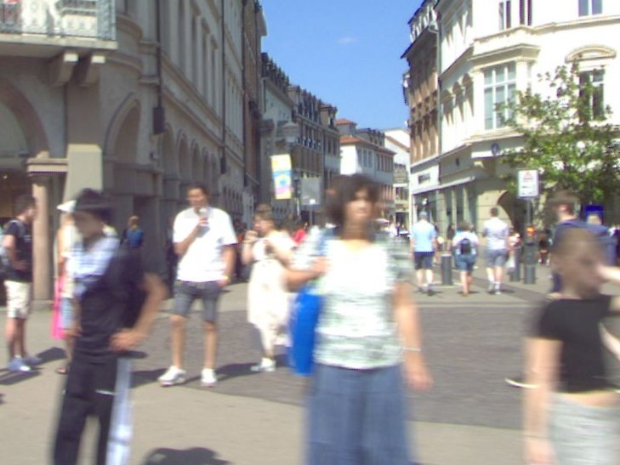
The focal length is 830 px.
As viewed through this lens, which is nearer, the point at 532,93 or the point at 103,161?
the point at 103,161

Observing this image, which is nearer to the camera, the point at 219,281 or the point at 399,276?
the point at 399,276

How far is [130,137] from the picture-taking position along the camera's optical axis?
17254mm

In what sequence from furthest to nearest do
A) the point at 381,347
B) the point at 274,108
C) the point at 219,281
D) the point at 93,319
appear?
the point at 274,108 > the point at 219,281 > the point at 93,319 > the point at 381,347

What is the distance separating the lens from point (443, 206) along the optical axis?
49820 millimetres

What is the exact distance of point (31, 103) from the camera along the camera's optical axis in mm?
13831

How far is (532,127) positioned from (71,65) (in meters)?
28.8

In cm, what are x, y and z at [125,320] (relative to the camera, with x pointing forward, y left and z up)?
(421, 95, -43)

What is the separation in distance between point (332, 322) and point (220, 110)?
28.7 metres

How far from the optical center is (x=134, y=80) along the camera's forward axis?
1636 centimetres

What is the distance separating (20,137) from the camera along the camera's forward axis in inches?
578

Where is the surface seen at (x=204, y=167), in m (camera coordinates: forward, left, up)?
(28.52, 3.63, 2.12)

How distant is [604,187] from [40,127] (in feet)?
86.7

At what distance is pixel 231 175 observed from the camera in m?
37.0

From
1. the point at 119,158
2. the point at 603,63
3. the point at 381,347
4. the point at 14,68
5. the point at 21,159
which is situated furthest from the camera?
the point at 603,63

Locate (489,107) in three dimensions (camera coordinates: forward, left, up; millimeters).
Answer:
(40343, -7890, 5443)

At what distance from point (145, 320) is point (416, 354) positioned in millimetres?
1366

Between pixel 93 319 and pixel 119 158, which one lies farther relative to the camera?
pixel 119 158

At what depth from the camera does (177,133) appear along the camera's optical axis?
21872 mm

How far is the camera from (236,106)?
40.3 m

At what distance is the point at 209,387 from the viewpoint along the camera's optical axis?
7.64 meters

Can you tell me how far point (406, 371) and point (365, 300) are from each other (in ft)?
1.29

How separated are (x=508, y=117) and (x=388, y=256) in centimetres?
3671
